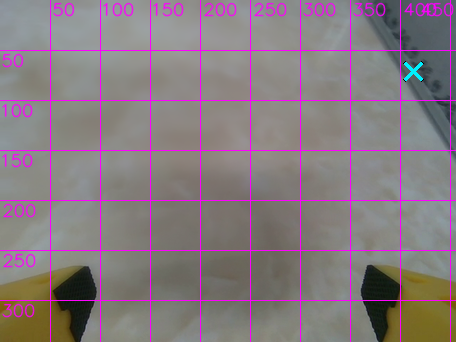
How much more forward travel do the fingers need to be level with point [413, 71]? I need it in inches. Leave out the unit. 10.1
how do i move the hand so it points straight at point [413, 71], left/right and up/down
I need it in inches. 8.1 to the right, 1.6 up
